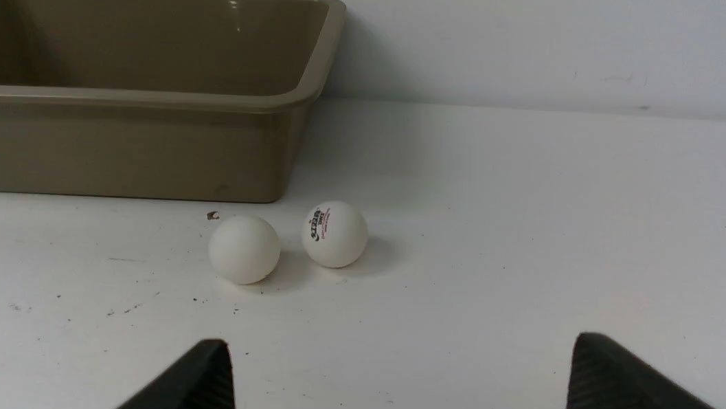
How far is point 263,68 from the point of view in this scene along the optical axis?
54.4cm

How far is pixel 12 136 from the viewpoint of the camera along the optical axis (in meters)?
0.391

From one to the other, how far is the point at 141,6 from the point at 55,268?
10.29 inches

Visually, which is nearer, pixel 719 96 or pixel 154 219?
pixel 154 219

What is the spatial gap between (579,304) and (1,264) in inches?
13.74

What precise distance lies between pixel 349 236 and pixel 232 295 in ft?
0.252

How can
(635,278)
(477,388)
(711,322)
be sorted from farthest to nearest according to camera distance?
(635,278) → (711,322) → (477,388)

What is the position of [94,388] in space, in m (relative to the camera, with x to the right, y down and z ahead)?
(-0.132, 0.091, 0.310)

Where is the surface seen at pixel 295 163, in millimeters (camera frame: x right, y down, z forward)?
(-53, -32, 493)

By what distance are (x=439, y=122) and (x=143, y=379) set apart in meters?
0.340

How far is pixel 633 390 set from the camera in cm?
9.1

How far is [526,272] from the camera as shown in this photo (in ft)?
1.268

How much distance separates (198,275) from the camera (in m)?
0.380

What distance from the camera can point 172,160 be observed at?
1.310 feet

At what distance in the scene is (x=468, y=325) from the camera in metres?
0.348

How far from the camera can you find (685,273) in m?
0.387

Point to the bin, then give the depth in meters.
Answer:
(115,147), 0.391 meters

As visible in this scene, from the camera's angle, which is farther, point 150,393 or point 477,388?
point 477,388
